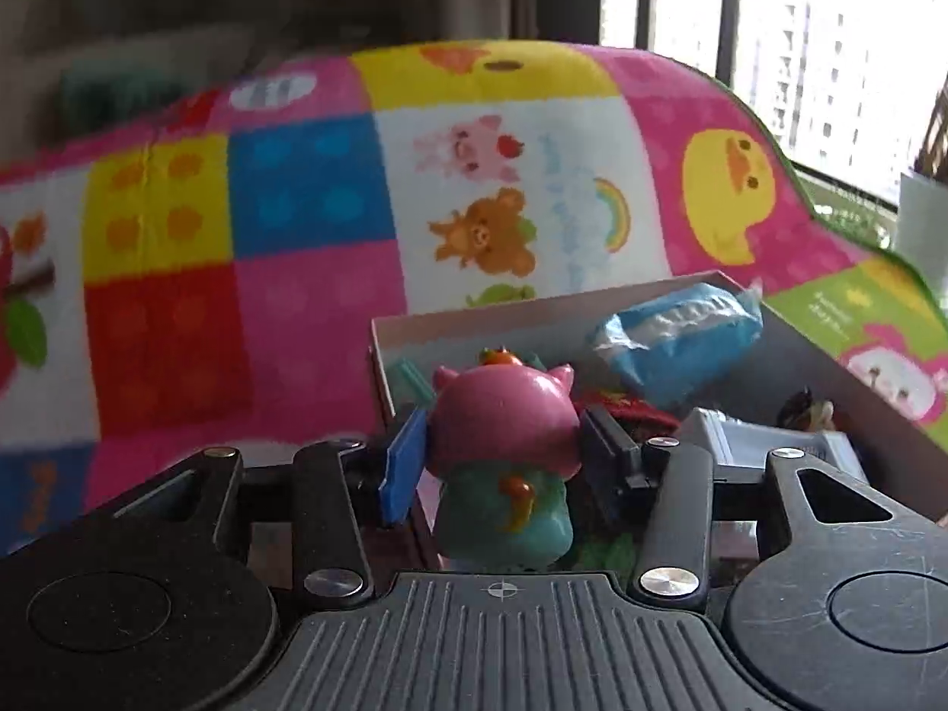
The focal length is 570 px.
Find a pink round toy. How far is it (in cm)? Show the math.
Pixel: (513, 414)
Opposite edges: (503, 461), (504, 364)
Size in pixels = sqrt((504 - 503)^2 + (461 - 364)^2) = 97 px
Real size ≈ 2.4 cm
Distance from the camera = focal length * real size / size in pixels = 570 * 2.4 / 97 = 14.1 cm
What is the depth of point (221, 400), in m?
0.286
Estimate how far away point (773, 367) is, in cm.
26.2
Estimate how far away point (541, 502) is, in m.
0.125
